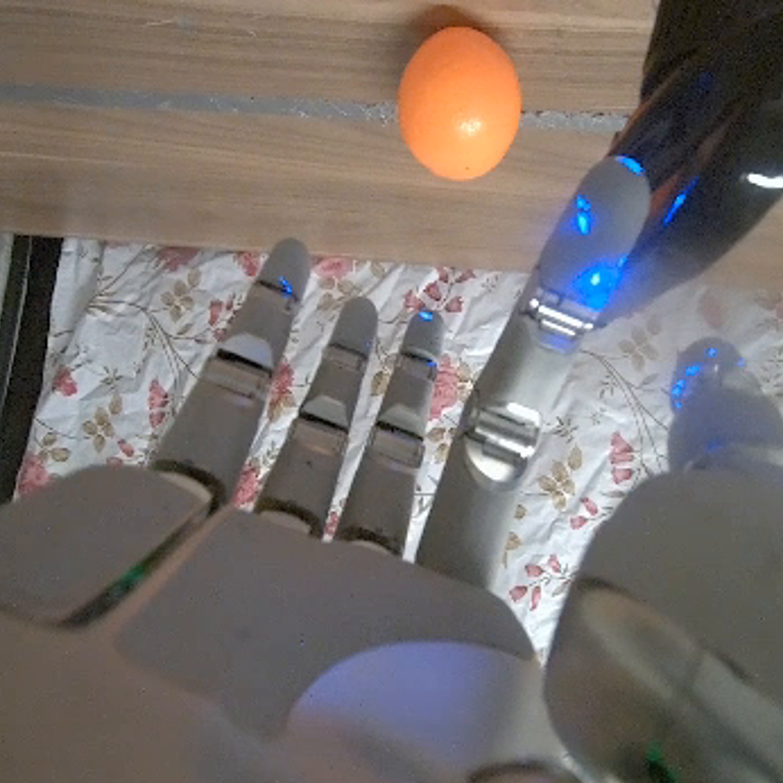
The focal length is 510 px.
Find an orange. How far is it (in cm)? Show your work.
Location: (460, 100)
Endpoints: (399, 104), (519, 104)
Size in pixels = 519 − 399 = 120 px
Actual size ≈ 6.9 cm
Depth = focal length × actual size / size in pixels = 510 × 6.9 / 120 = 29.3 cm
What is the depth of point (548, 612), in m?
0.566
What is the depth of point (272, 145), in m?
0.420
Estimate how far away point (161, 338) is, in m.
0.634
